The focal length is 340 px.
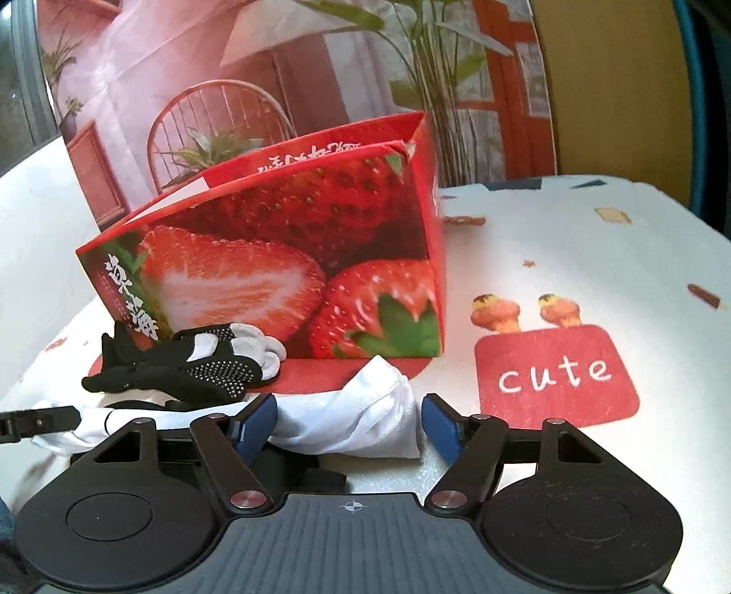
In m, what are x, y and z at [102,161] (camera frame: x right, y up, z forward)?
(-0.758, 0.478, 0.744)

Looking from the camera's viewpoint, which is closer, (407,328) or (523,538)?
(523,538)

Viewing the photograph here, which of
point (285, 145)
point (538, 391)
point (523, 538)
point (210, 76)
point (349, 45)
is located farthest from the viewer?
point (210, 76)

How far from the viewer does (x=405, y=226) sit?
0.556 feet

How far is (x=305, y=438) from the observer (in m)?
0.134

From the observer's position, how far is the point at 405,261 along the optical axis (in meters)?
0.182

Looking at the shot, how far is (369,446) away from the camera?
134 millimetres

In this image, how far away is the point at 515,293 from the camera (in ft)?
0.829

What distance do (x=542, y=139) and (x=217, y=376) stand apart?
698 mm

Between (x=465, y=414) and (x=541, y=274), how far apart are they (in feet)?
0.531

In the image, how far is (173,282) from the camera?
9.24 inches

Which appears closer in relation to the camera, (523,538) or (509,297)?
(523,538)

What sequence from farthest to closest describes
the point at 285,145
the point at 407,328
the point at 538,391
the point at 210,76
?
the point at 210,76, the point at 285,145, the point at 407,328, the point at 538,391

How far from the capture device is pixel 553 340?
202 millimetres

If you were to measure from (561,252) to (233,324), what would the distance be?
0.302 metres

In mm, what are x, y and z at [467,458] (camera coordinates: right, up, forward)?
(27, -32, 71)

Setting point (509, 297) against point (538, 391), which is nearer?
point (538, 391)

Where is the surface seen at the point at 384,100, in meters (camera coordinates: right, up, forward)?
(0.063, 0.436, 0.577)

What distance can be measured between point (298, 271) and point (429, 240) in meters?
0.079

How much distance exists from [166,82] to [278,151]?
0.544 meters

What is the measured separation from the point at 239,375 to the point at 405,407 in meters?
0.135

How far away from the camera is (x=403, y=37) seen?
1.583ft

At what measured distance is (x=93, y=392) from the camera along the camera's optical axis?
0.844 feet
